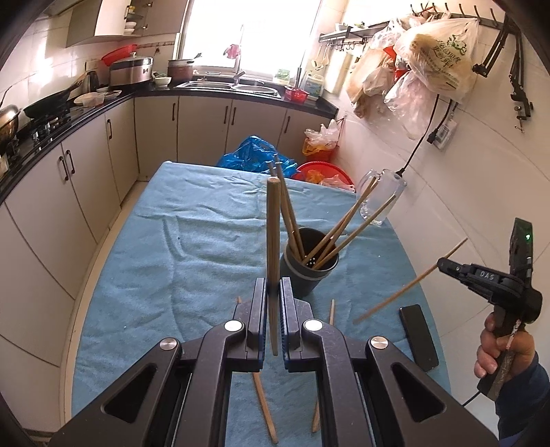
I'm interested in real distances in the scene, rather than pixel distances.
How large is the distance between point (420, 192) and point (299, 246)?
58.8 cm

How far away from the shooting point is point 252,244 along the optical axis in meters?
0.412

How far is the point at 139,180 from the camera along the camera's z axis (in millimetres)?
1516

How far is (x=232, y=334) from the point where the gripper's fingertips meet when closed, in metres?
0.059

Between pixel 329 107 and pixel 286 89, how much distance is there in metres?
0.342

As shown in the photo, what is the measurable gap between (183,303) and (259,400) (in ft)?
0.608

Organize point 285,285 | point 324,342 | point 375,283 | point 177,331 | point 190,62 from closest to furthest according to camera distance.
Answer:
point 324,342, point 285,285, point 177,331, point 375,283, point 190,62

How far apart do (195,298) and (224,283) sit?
0.187 feet

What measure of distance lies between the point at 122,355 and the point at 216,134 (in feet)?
4.664

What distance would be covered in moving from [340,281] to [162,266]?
1.102 ft

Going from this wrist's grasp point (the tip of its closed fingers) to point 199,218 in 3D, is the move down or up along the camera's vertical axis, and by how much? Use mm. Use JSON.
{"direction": "up", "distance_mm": 57}

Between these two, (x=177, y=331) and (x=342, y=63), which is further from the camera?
(x=342, y=63)

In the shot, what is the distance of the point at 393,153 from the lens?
74.8 cm

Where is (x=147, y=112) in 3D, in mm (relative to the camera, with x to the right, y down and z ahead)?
(-885, -820, 1119)

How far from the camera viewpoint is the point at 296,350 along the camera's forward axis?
6.8cm

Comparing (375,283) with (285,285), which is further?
(375,283)

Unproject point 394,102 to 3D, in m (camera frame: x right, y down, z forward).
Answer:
(0.425, -0.445, 0.558)

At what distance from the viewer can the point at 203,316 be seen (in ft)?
0.943

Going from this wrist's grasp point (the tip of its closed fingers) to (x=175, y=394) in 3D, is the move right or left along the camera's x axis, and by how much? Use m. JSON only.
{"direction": "left", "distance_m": 0.033}

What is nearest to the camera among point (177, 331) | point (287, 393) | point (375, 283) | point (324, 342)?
point (324, 342)

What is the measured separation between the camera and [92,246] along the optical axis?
908 millimetres

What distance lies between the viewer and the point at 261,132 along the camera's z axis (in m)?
1.356

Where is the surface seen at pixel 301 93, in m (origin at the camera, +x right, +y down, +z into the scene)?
(0.200, -0.969, 1.275)

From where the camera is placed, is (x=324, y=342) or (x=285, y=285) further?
(x=285, y=285)

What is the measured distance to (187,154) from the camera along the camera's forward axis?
56.01 inches

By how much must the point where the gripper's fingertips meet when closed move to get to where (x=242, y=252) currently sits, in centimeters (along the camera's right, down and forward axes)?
(-5.8, 0.9, 26.2)

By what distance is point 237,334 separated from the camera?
0.074 m
